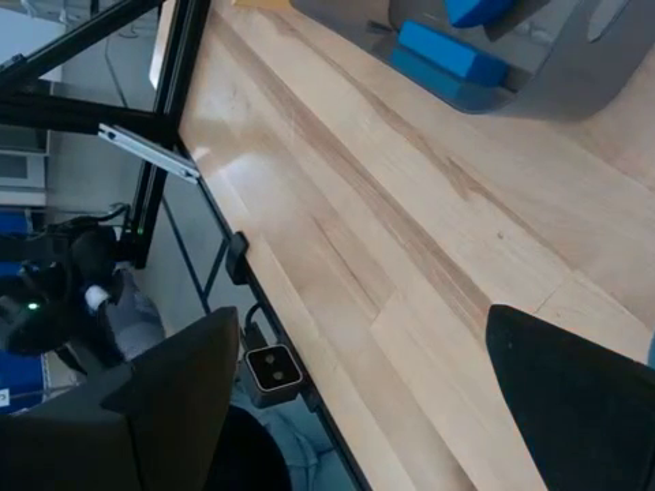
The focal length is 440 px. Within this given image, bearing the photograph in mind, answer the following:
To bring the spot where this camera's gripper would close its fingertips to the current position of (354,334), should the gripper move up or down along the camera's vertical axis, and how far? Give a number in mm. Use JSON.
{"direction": "down", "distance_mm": 52}

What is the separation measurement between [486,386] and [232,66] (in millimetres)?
433

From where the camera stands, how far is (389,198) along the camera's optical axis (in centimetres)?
32.0

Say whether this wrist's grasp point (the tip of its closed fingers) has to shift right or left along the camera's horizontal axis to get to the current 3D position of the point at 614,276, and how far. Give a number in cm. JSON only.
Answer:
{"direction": "right", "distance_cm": 12.6}

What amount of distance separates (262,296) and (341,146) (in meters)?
0.189

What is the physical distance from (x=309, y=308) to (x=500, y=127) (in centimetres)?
22.5

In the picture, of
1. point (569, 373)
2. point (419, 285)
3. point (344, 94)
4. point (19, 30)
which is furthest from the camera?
point (19, 30)

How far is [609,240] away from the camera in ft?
0.688

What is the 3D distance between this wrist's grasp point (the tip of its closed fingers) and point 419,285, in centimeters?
19.8

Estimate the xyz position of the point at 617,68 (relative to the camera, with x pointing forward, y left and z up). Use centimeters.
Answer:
(18.8, -12.2, 7.5)

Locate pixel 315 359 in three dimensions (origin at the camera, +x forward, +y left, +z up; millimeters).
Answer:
(394, 11, -102)

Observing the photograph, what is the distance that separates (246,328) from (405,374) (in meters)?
0.182

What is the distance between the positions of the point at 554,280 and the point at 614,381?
0.178m

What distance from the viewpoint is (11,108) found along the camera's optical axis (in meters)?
0.521

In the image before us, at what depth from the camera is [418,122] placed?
298 mm

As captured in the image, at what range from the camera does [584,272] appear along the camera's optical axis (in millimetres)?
219

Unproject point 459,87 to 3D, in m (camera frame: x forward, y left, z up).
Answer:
(0.228, -0.068, 0.081)

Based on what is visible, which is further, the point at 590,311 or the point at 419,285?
the point at 419,285

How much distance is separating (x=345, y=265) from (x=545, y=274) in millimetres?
160

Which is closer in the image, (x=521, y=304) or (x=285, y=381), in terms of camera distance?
(x=521, y=304)

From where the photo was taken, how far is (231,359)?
0.315 feet

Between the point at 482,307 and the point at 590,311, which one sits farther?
the point at 482,307

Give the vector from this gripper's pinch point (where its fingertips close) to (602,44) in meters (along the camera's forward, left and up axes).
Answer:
(0.058, -0.095, 0.095)

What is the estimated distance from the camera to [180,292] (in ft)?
8.997

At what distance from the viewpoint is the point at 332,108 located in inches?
14.49

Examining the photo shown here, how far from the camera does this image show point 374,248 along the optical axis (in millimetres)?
334

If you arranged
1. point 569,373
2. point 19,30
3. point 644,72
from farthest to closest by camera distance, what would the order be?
point 19,30
point 644,72
point 569,373
